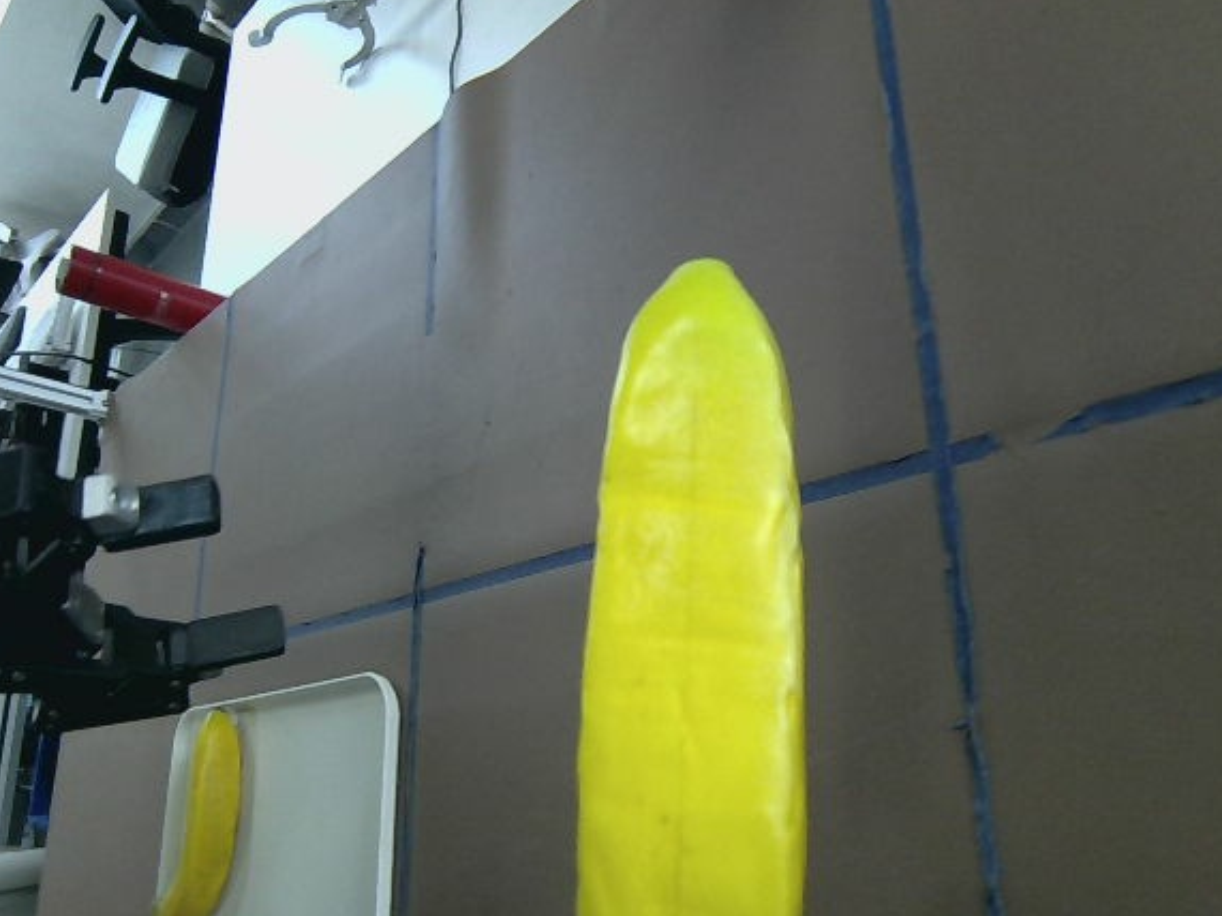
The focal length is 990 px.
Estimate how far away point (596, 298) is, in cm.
61.7
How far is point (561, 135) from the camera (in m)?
0.680
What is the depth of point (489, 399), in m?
0.684
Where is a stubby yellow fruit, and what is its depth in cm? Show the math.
Position in the image: (690, 754)
Edge pixels: (587, 640), (801, 640)
Size in the image = 801 − 587 = 214 px
Actual size ≈ 2.8 cm
Depth = focal length × actual size / size in the image = 990 × 2.8 / 214 = 13.0 cm
